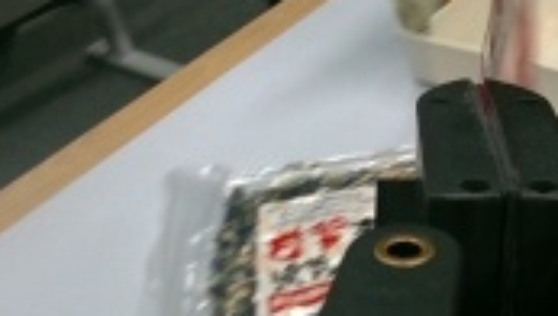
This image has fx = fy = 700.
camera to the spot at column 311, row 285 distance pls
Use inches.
The spot at column 311, row 285 sits 15.6 in from the camera.

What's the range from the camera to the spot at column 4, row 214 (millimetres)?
The depth of the spot at column 4, row 214 is 550 mm.

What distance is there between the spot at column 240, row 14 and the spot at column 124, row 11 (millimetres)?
The spot at column 240, row 14 and the spot at column 124, row 11 sit about 414 mm from each other.

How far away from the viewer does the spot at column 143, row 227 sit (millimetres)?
The camera is separated from the spot at column 143, row 227 by 498 mm.

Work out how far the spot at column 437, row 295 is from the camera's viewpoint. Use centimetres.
In this image, the depth of the spot at column 437, row 295 is roughly 6.9 cm.

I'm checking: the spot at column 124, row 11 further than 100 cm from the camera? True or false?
True

